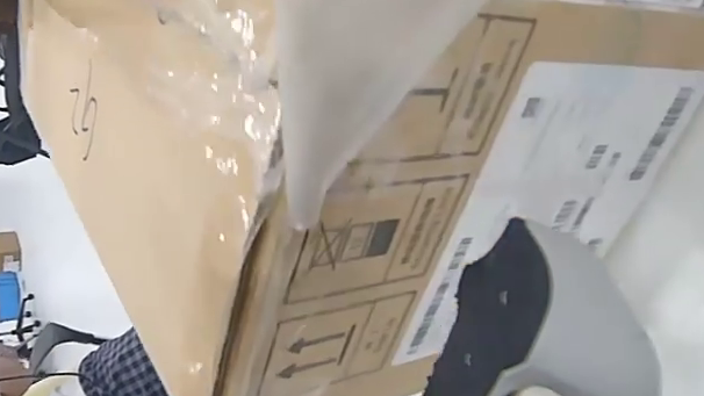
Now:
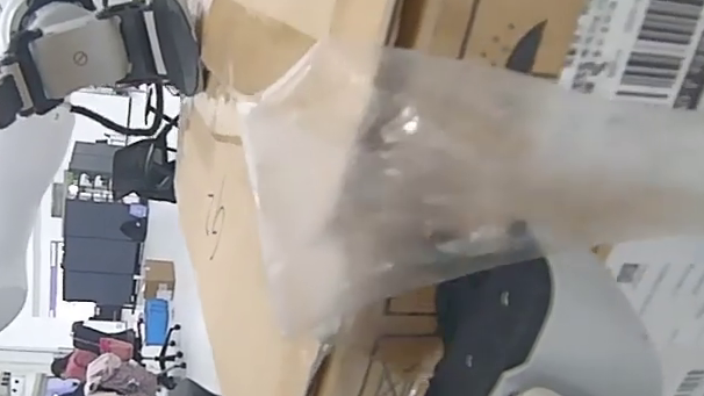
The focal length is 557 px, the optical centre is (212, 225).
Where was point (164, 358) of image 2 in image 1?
[21, 330]
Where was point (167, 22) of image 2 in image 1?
out of view
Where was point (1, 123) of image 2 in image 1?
out of view
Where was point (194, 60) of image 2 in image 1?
out of view
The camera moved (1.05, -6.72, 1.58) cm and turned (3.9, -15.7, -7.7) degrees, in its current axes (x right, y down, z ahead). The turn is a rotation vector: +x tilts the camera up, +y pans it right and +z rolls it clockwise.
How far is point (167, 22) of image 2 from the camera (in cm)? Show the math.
Match in image 1: out of view, so can't triangulate
Estimated depth ≈ 31.3 cm
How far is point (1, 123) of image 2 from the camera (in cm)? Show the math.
Match in image 1: out of view, so can't triangulate
Estimated depth ≈ 28.8 cm
